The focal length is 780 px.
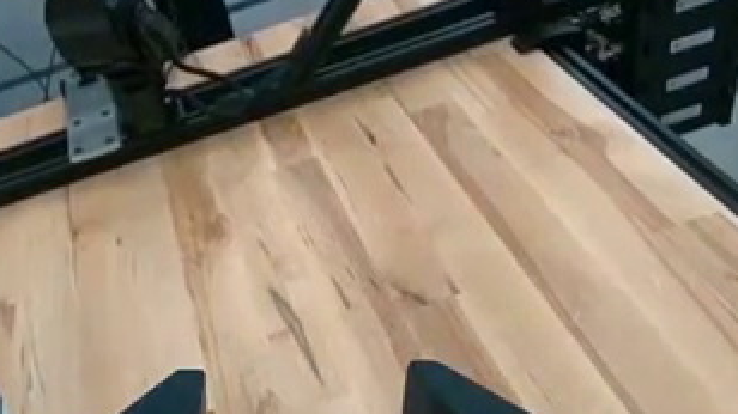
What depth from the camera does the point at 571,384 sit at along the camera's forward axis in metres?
0.469

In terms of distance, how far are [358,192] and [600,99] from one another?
21.9 cm

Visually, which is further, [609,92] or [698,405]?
[609,92]

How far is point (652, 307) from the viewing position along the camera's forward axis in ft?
1.664

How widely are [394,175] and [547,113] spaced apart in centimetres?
14.2

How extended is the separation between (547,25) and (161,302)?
1.493 feet

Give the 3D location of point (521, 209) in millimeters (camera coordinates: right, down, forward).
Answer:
(108, 3, 597)

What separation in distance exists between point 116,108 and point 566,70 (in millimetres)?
417

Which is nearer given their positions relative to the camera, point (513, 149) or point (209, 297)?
point (209, 297)

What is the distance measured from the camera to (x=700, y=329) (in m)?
0.489

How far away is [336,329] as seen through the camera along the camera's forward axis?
1.731 feet

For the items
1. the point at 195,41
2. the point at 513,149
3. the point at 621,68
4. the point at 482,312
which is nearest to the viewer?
the point at 482,312

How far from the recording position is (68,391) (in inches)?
20.34

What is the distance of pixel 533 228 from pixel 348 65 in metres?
0.287

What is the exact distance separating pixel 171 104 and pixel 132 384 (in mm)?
324

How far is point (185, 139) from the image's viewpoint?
0.742 metres

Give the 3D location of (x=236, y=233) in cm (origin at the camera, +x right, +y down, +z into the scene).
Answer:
(-10.9, 2.2, 62.4)

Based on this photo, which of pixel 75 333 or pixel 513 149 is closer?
pixel 75 333

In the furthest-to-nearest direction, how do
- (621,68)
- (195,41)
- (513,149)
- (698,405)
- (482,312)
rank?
1. (195,41)
2. (621,68)
3. (513,149)
4. (482,312)
5. (698,405)

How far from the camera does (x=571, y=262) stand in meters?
0.547

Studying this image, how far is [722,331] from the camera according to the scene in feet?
1.592

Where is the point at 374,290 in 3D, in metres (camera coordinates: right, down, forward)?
(0.002, 0.060, 0.551)

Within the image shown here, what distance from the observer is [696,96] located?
0.895 m
